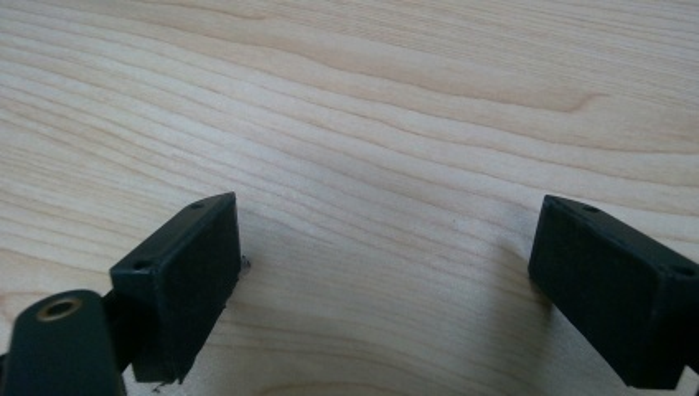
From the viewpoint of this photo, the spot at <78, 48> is 14.4 centimetres away.
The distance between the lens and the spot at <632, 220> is 10.7 centimetres.
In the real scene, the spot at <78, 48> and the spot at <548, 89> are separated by 18.4 centimetres, point to point.
